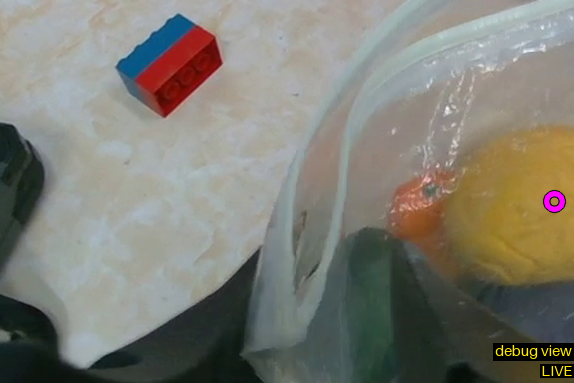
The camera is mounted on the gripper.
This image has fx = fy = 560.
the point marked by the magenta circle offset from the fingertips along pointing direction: 3.9 cm.
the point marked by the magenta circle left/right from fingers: 7.6 cm right.
